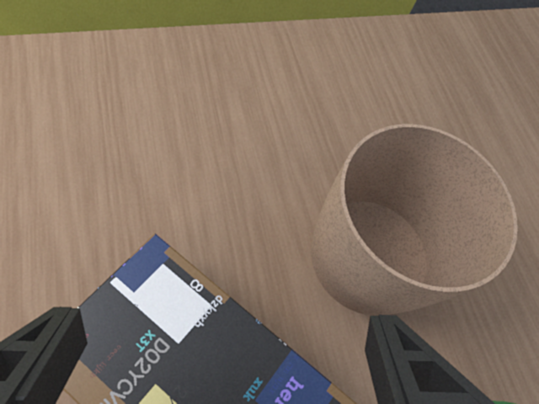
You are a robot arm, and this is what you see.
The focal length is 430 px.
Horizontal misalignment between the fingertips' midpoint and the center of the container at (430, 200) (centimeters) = 11 centimeters
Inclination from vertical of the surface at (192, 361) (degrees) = 90 degrees
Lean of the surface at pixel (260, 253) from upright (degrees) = 90 degrees
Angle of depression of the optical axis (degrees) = 63 degrees
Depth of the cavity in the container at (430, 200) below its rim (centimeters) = 8 centimeters
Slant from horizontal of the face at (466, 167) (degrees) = 89 degrees
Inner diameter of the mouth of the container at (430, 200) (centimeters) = 8 centimeters
